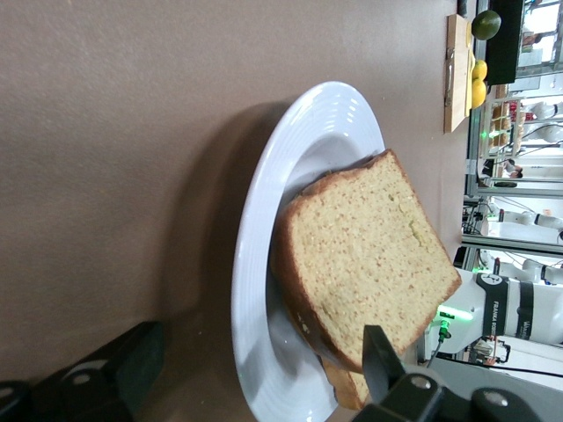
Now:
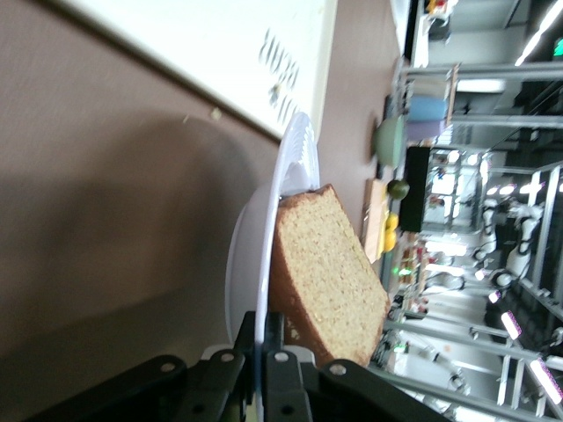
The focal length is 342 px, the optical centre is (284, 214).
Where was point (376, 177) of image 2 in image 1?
[458, 13]
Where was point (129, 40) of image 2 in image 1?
out of view
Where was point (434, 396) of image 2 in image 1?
[540, 253]
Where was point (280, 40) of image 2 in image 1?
out of view
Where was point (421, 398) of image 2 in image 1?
[525, 257]
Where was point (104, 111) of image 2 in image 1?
out of view
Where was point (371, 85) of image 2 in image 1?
out of view
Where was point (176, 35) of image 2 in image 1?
out of view
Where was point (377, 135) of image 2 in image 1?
out of view
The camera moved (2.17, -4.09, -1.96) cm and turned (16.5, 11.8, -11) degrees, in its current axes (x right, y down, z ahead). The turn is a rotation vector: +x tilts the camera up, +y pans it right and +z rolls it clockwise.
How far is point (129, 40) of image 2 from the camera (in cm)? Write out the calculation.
In image 1: out of view, so can't triangulate
Depth by eye ≈ 16.6 cm
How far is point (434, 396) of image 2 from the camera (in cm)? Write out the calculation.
In image 1: (540, 253)
Lens distortion: small
With the camera's turn undone = (540, 253) rotated by (-16.5, -11.8, 11) degrees = (441, 389)
Shift in x = 441 − 434 = 7 px, too small to triangulate
Depth by eye ≈ 126.6 cm
